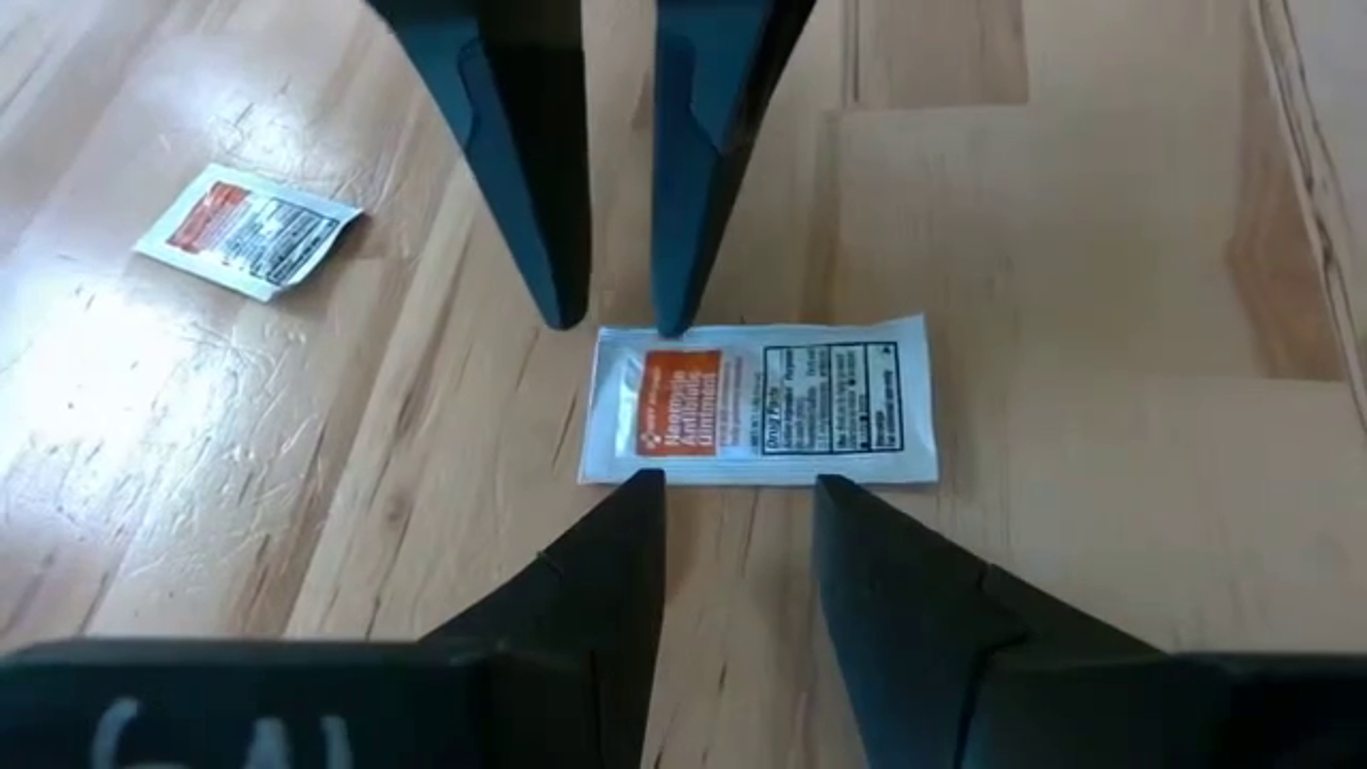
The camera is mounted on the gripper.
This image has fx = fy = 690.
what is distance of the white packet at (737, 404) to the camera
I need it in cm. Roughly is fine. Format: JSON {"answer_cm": 13}
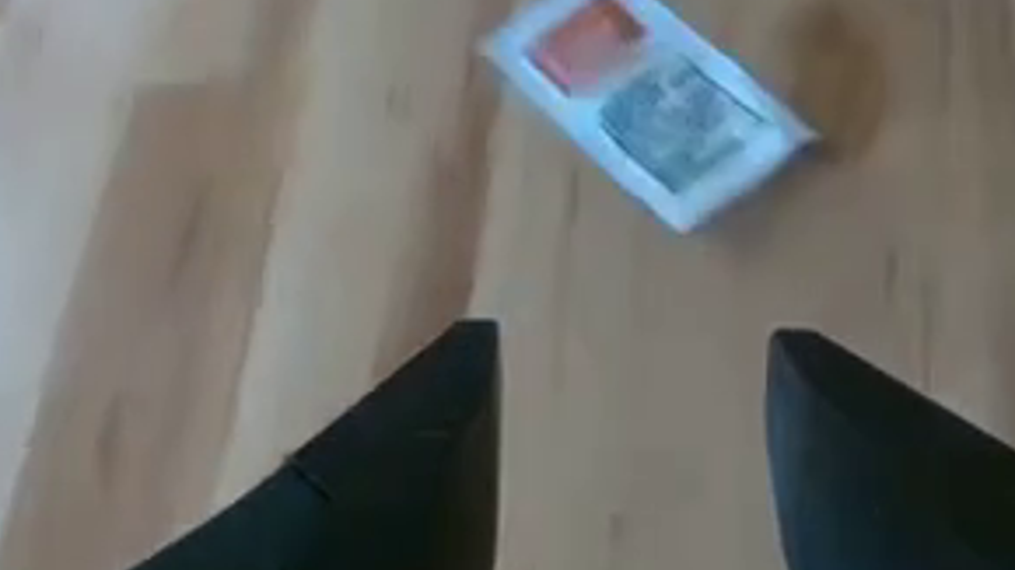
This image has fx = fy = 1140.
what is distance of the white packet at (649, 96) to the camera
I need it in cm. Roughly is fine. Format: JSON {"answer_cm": 22}
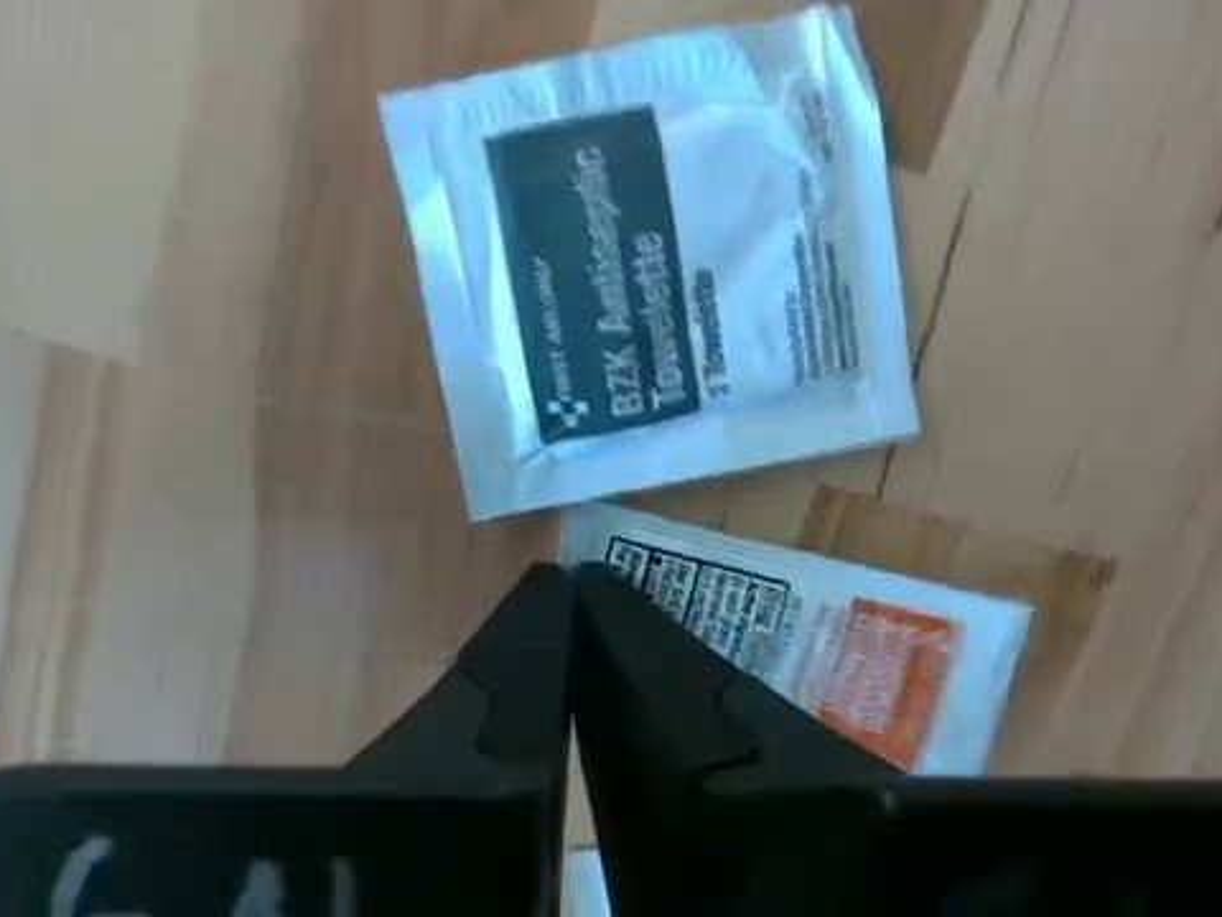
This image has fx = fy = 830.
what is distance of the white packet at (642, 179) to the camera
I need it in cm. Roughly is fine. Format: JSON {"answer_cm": 10}
